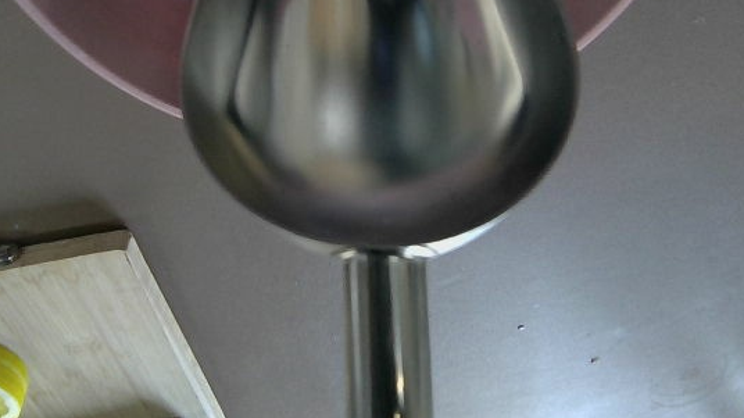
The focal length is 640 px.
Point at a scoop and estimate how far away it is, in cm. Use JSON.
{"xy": [376, 102], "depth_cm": 14.4}
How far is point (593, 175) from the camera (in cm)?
36.1
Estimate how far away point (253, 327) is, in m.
0.41
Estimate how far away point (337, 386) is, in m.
0.46
